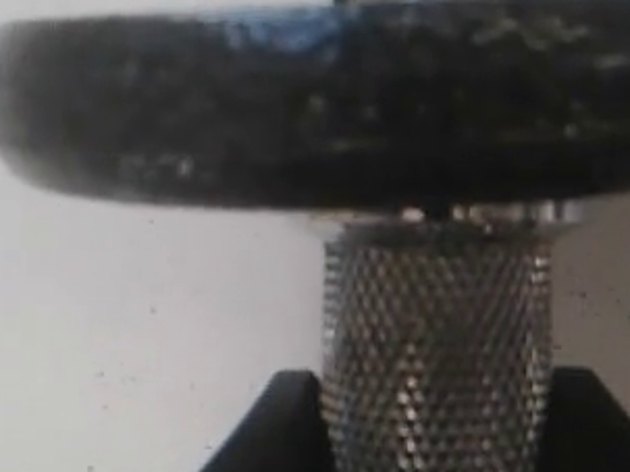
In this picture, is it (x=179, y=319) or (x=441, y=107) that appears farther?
(x=179, y=319)

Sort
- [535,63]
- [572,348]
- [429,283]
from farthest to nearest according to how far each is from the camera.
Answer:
[572,348], [429,283], [535,63]

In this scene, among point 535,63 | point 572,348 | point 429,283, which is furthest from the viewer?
point 572,348

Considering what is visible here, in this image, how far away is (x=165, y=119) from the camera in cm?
7.1

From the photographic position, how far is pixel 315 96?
0.219 feet

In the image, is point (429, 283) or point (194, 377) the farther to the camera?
point (194, 377)

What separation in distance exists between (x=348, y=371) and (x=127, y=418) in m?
0.08

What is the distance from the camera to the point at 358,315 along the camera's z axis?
0.10m

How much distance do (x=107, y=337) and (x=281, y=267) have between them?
0.03 meters

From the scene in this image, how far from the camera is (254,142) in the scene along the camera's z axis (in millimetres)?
68

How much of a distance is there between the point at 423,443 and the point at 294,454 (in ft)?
0.04

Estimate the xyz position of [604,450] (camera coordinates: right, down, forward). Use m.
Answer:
(0.026, 0.020, 0.093)

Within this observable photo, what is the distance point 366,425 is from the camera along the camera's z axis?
0.10 meters

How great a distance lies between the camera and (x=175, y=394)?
0.567ft

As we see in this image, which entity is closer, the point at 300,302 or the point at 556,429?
the point at 556,429

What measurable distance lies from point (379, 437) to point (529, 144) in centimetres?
4.5

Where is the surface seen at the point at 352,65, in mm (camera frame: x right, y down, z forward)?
(2, -11, 66)

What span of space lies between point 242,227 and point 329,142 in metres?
0.10

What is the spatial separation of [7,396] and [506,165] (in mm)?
138

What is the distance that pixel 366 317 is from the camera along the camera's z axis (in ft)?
0.33

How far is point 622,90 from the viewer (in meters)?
0.07

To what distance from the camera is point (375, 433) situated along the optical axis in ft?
0.34

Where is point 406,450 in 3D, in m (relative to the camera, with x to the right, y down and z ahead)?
(0.009, 0.021, 0.100)
